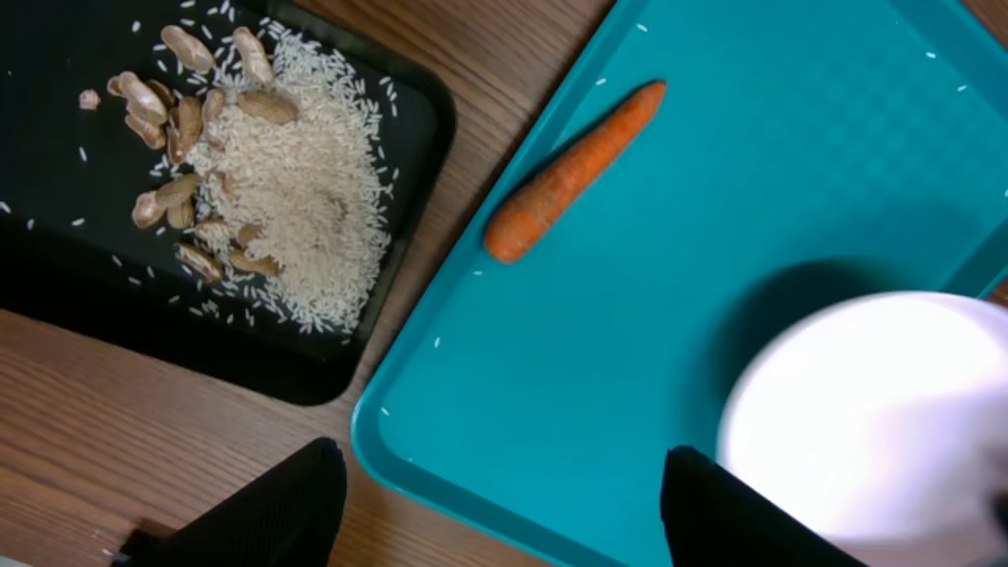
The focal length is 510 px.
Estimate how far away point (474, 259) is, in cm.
29.7
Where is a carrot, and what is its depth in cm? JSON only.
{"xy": [533, 207], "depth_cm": 26.8}
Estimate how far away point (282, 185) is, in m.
0.267
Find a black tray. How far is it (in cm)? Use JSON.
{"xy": [71, 41], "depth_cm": 24.7}
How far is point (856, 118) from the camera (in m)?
0.297
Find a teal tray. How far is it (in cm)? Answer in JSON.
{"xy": [804, 191], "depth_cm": 30.7}
